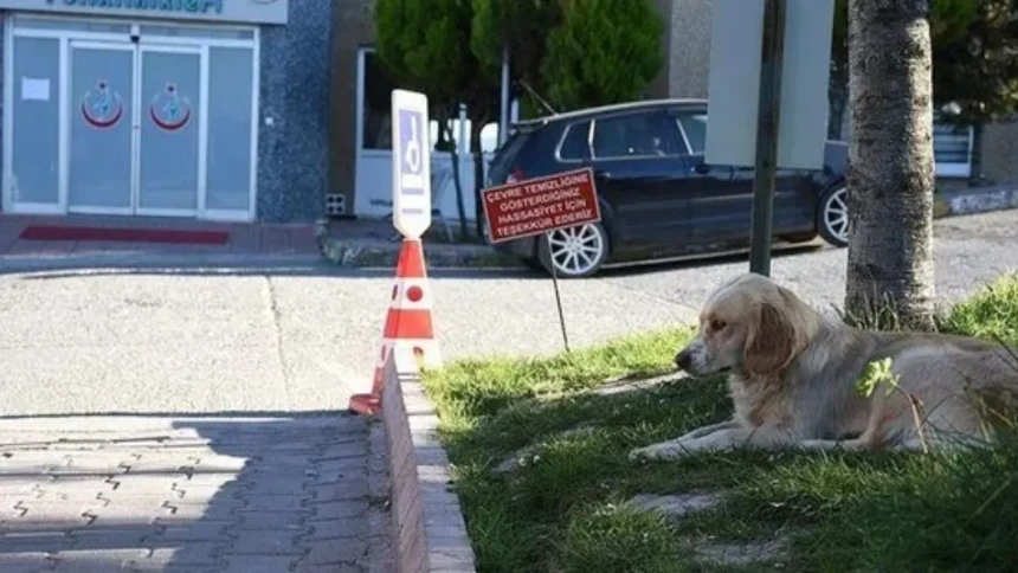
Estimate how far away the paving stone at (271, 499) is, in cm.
727.0
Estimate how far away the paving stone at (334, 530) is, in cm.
680.5
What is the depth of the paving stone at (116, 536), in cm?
650.0
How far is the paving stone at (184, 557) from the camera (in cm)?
625.0
